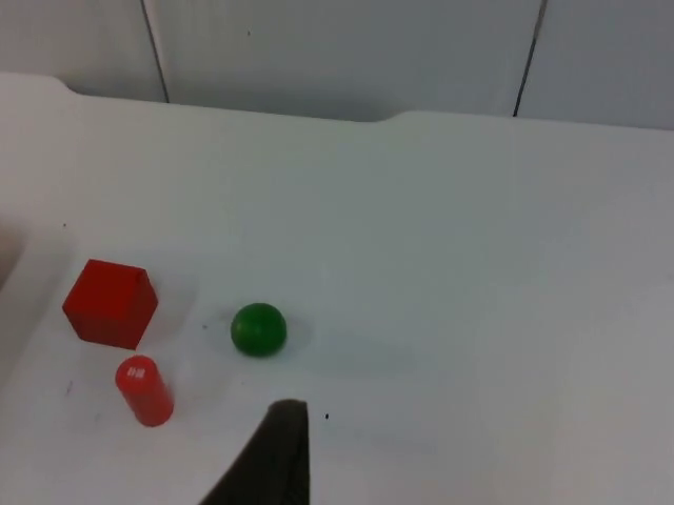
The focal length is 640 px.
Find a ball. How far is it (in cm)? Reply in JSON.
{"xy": [258, 330], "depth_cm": 50.0}
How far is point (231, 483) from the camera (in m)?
0.085
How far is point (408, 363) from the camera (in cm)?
52.2
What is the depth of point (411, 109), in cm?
73.3
